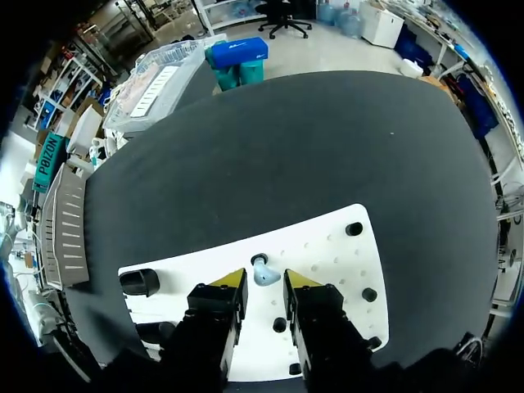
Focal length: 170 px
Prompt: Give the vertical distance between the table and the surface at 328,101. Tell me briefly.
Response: The surface at 328,101 is 0.000 m above the table.

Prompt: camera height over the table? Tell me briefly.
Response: The camera is 0.149 m above the table.

